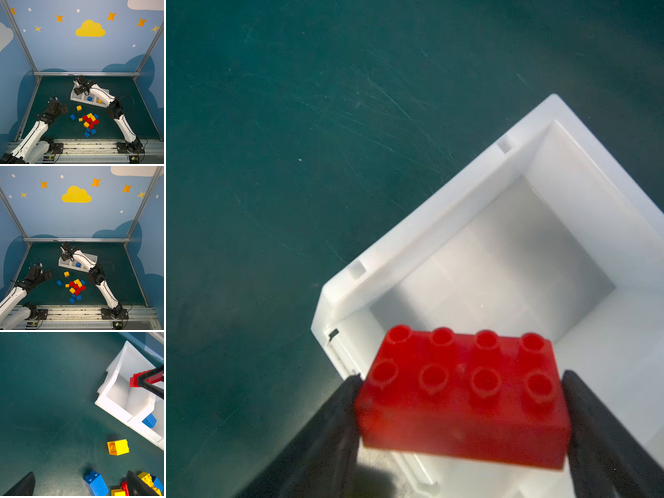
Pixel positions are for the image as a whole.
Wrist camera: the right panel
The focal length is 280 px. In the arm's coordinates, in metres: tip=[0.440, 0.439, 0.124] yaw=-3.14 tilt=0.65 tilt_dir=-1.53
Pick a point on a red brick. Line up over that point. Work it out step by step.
Red brick: at (461, 413)
Where the gripper would land: (453, 400)
Error right in the picture ~ 0.003 m
Error up in the picture ~ 0.003 m
Picture right, in the arm's axes = (cos(yaw), sin(yaw)) = (cos(-3.14), sin(-3.14)) = (-1.000, -0.002)
Picture up, in the arm's axes = (-sin(yaw), cos(yaw)) = (0.002, -1.000)
Move = error right * picture right + error up * picture up = 0.003 * (-1.000, -0.002) + 0.003 * (0.002, -1.000) = (-0.003, -0.003) m
Goal = tip + move = (0.440, 0.439) + (-0.003, -0.003) = (0.437, 0.436) m
Length of the move = sqrt((-0.003)**2 + (-0.003)**2) = 0.004 m
Lined up before moving (within 0.02 m)? 0.004 < 0.02, so yes
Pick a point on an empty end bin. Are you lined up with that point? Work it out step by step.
Empty end bin: at (444, 207)
Where the gripper would land: (453, 400)
Error right in the picture ~ -0.006 m
Error up in the picture ~ 0.073 m
Picture right, in the arm's axes = (cos(yaw), sin(yaw)) = (cos(-3.14), sin(-3.14)) = (-1.000, -0.002)
Picture up, in the arm's axes = (-sin(yaw), cos(yaw)) = (0.002, -1.000)
Move = error right * picture right + error up * picture up = -0.006 * (-1.000, -0.002) + 0.073 * (0.002, -1.000) = (0.006, -0.073) m
Goal = tip + move = (0.440, 0.439) + (0.006, -0.073) = (0.446, 0.366) m
Length of the move = sqrt(0.006**2 + (-0.073)**2) = 0.073 m
Lined up (within 0.02 m)? 0.073 >= 0.02, so no
